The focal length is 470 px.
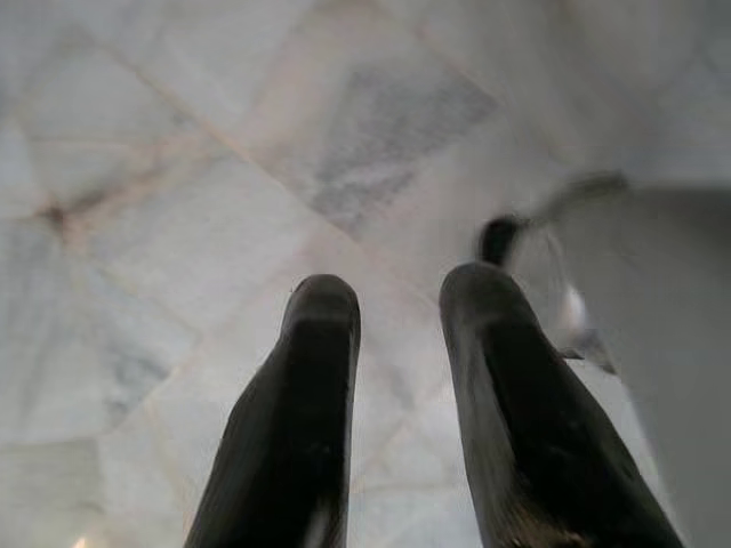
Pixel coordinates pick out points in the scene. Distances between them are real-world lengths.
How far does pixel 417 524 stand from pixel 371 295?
0.33m

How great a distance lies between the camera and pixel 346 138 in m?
0.60

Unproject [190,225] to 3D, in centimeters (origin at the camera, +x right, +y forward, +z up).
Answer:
(-24.1, 62.3, 6.3)

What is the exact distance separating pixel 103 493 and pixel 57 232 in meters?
0.39

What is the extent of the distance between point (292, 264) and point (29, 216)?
14.97 inches

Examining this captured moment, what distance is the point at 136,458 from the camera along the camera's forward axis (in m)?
0.66

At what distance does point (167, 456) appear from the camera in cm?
65.5

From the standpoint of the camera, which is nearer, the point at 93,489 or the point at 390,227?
the point at 390,227

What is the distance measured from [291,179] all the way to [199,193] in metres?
0.13

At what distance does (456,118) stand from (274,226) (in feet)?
0.91

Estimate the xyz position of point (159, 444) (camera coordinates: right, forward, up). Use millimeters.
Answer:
(-299, 654, -249)

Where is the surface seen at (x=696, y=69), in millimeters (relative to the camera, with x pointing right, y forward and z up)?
(411, 565, 253)

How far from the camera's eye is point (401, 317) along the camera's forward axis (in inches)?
24.21

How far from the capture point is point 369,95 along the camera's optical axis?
23.32 inches

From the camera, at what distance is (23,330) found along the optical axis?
654 millimetres

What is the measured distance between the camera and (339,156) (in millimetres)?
601

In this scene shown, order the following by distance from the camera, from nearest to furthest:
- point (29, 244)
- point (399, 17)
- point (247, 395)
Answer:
point (247, 395) → point (399, 17) → point (29, 244)

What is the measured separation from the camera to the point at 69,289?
64.3cm

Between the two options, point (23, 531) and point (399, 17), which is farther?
point (23, 531)

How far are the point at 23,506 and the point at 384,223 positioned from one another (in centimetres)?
68.8

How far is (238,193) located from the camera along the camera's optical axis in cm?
61.4

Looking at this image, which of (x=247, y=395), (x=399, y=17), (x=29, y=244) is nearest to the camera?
(x=247, y=395)

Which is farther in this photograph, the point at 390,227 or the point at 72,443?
the point at 72,443
